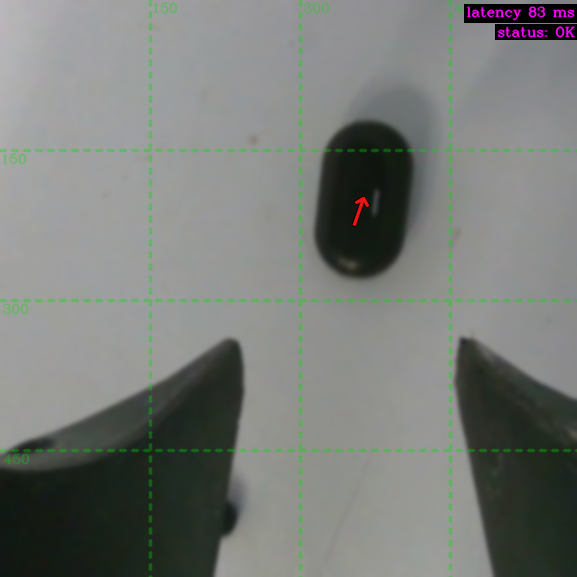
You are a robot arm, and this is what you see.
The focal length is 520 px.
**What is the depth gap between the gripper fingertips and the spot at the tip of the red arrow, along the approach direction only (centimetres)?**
8.4

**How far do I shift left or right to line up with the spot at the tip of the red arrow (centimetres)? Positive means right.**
0.6

